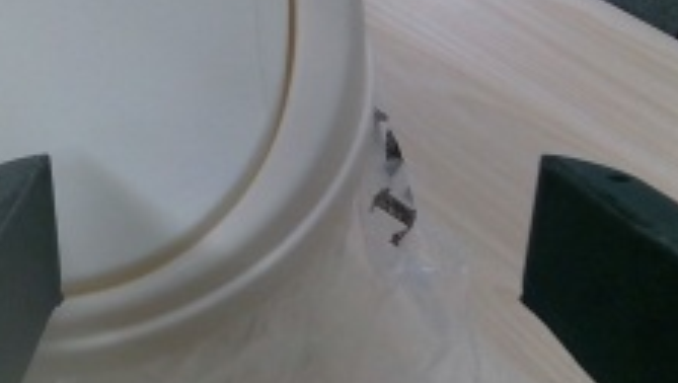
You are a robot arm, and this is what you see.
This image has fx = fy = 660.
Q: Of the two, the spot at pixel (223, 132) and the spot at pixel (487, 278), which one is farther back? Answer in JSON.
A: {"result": "spot at pixel (487, 278)"}
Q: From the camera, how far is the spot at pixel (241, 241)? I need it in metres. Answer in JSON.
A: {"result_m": 0.116}
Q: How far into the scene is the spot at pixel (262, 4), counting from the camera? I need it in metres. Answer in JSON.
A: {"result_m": 0.116}
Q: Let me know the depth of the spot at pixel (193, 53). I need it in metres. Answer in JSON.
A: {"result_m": 0.114}
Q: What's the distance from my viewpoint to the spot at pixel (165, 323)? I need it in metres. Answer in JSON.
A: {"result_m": 0.116}
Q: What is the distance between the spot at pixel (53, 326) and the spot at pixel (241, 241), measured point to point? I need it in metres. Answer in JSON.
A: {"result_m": 0.036}
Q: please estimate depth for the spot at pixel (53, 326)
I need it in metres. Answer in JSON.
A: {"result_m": 0.109}
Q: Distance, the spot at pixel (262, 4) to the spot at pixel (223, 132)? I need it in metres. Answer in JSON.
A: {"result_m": 0.024}
